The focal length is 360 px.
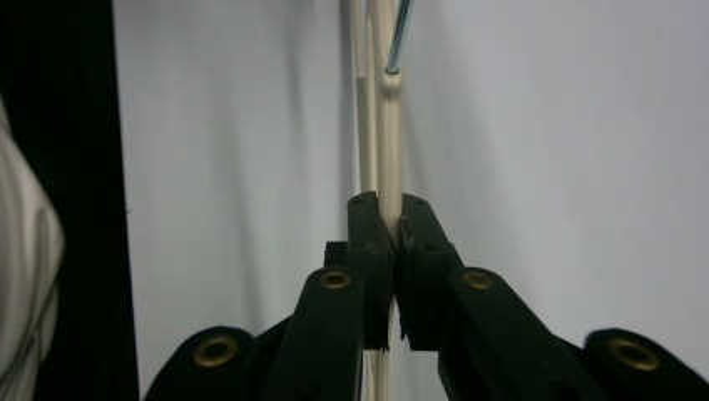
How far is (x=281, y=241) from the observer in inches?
8.35

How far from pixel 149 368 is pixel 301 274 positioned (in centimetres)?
9.3

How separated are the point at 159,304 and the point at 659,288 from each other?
0.996 ft

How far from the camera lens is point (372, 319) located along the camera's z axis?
0.079 metres

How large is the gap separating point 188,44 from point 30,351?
0.223m

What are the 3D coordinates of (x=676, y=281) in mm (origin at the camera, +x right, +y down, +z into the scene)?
(208, 53, 233)

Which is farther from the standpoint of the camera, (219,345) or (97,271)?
(97,271)

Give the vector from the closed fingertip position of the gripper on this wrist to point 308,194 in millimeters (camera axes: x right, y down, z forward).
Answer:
(-36, -10, 107)

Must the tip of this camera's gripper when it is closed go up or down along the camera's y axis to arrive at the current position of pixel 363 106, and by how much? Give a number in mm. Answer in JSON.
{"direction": "up", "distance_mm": 66}

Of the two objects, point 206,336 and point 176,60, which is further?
point 176,60

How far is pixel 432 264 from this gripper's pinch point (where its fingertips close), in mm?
34

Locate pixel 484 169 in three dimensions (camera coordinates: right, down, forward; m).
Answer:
(0.084, -0.020, 0.235)

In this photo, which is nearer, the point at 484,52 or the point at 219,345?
the point at 219,345

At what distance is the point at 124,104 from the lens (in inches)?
8.66

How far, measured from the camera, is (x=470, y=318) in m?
0.064

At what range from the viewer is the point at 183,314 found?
19.9 cm

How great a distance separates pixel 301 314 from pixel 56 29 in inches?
13.30

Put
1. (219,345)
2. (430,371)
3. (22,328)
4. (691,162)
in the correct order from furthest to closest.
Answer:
(691,162)
(22,328)
(430,371)
(219,345)

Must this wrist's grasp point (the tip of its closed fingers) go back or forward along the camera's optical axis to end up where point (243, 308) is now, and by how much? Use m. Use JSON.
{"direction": "forward", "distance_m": 0.090}

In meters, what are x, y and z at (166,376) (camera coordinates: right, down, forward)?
(-0.028, 0.027, 0.054)

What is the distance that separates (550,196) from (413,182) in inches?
3.61

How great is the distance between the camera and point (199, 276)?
203 millimetres

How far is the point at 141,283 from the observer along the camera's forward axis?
200mm

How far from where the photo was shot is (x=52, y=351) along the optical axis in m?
0.243

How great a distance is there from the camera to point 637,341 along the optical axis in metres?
0.061

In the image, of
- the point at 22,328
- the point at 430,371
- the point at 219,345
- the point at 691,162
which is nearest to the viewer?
the point at 219,345

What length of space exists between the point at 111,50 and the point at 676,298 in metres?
0.434
